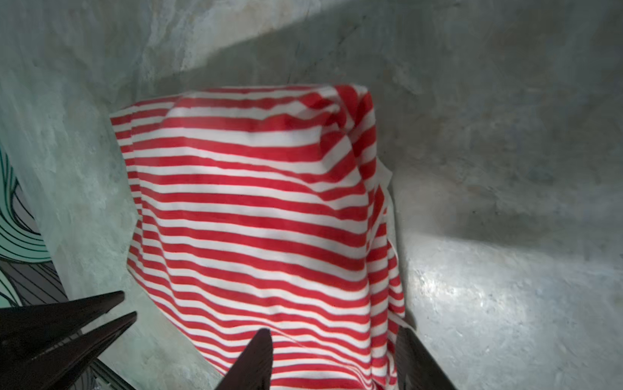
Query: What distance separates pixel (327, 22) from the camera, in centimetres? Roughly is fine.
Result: 11
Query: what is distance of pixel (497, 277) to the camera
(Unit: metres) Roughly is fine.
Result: 0.10
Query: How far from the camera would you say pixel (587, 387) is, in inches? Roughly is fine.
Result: 4
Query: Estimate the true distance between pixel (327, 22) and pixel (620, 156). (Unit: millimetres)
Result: 118
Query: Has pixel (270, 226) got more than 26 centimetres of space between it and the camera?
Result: Nope
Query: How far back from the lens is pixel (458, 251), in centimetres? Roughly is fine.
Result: 11
